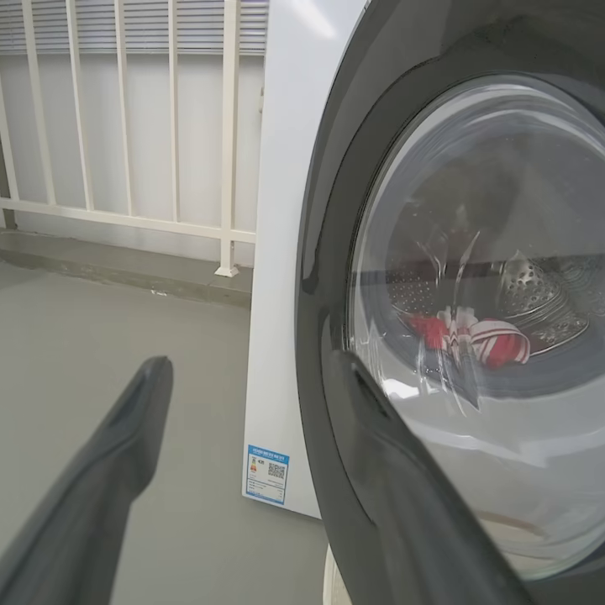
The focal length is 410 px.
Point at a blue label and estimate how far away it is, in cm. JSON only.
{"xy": [267, 475], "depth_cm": 58.9}
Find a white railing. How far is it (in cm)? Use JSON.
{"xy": [122, 126], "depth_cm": 120.0}
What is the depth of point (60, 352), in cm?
96.0
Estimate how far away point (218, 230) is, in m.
1.256
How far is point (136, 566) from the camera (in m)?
0.529
